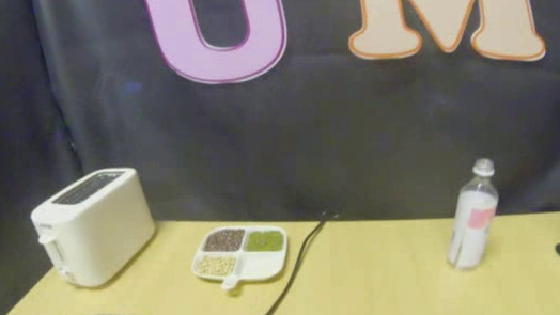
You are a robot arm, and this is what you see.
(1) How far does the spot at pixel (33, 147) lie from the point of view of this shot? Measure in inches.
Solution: 24.1 inches.
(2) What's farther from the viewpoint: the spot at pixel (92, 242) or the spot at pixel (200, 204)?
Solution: The spot at pixel (200, 204).
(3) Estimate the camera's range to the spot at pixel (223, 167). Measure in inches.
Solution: 26.6 inches.
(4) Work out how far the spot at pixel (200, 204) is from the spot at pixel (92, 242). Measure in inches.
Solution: 11.4 inches.
